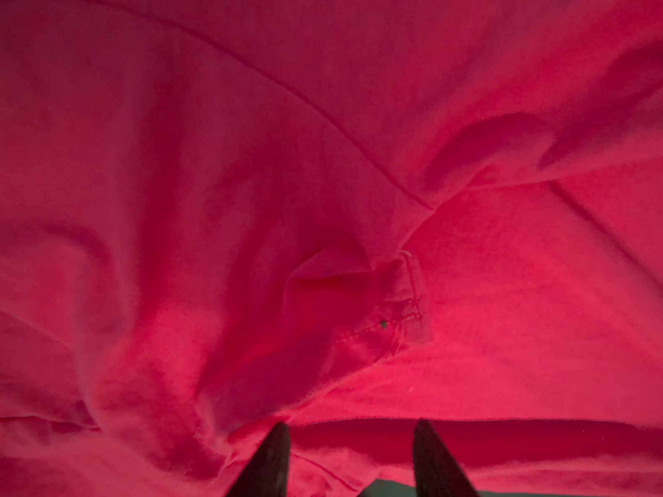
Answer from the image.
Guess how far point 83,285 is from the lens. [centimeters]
approximately 11.4cm
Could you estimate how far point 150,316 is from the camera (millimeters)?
approximately 116mm
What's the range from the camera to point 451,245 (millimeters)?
approximately 106mm
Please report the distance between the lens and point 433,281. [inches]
approximately 4.3in
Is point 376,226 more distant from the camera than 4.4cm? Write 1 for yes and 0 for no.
1
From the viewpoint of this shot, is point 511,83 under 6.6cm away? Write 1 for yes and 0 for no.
0
